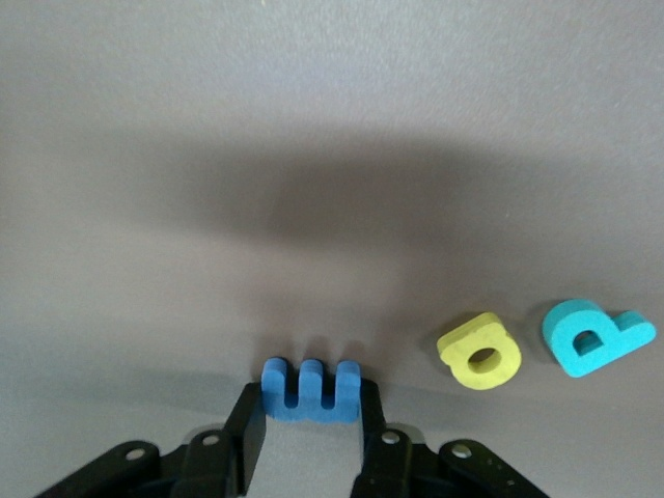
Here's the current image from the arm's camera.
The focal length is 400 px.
The distance separating the surface at (411, 297) and the surface at (43, 232) is roughly 12.8cm.
From where the picture was taken, the surface at (65, 239) is about 13.7cm away.
The distance between the camera and the surface at (411, 297) comes out to 13.8cm.
